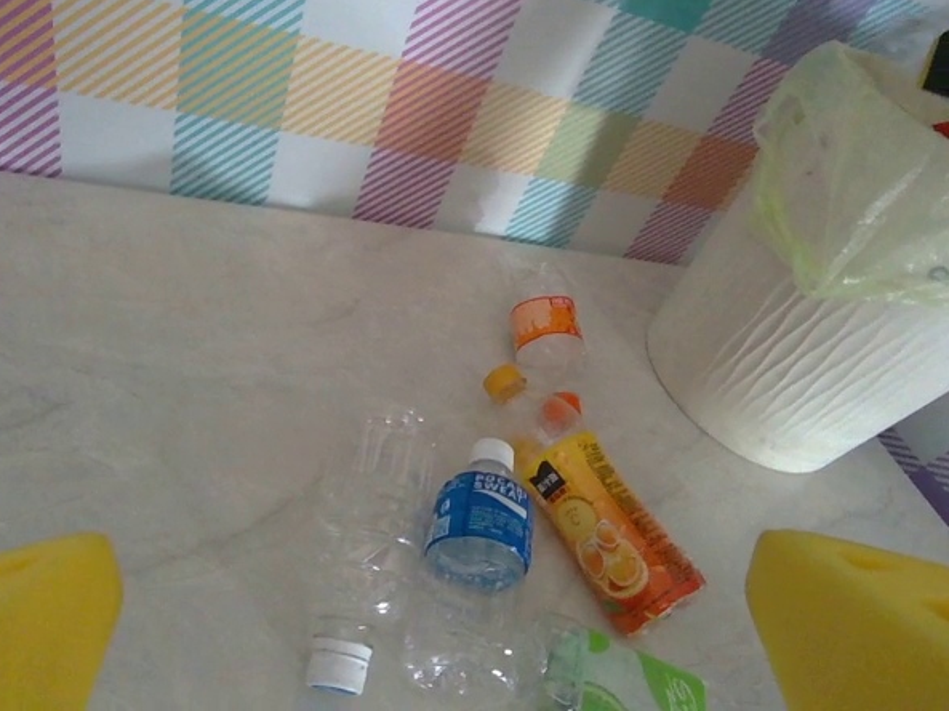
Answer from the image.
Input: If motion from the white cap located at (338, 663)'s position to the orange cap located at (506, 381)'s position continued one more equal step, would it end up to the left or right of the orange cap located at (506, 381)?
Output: Right.
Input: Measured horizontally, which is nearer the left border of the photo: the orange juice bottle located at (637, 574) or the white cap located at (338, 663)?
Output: The white cap.
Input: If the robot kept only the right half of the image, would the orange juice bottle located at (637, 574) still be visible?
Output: Yes.
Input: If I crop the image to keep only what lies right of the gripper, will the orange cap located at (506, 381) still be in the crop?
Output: Yes.
